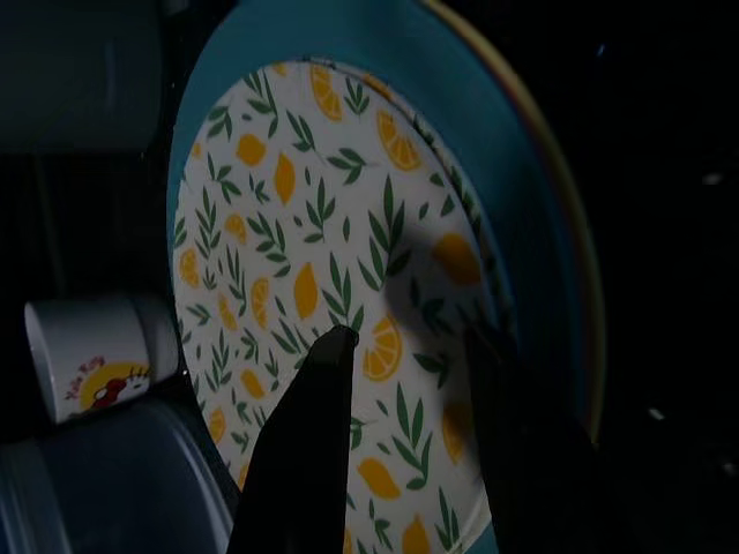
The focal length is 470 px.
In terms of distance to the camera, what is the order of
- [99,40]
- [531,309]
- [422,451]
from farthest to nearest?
[99,40] > [422,451] > [531,309]

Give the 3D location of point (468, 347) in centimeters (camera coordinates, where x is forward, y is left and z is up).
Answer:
(10.9, -2.2, -1.7)

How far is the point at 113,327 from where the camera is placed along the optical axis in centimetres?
32.7

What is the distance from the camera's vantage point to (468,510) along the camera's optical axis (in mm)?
125

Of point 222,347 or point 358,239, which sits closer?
point 358,239

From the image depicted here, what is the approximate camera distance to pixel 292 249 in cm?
17.0

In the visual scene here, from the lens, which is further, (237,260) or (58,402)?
(58,402)

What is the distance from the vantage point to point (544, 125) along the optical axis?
9.1 cm

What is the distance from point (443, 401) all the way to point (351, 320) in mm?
40

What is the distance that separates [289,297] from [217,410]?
0.093 m

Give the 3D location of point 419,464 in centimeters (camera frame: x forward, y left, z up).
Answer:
(13.8, -1.4, -5.6)

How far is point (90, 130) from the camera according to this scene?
0.913ft

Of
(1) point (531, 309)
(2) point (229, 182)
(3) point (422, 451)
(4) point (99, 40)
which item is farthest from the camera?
(4) point (99, 40)

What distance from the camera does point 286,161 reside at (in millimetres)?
162

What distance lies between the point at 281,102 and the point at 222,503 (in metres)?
0.237

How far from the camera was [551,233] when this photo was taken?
0.093 meters

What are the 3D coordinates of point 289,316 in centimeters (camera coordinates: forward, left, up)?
(17.8, 3.2, -1.6)

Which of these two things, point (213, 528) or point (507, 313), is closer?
point (507, 313)

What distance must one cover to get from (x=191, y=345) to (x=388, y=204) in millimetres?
160

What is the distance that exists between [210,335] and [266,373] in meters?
0.049

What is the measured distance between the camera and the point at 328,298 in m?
0.159

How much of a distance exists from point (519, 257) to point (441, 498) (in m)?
0.078

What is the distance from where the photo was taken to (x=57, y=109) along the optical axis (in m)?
0.261
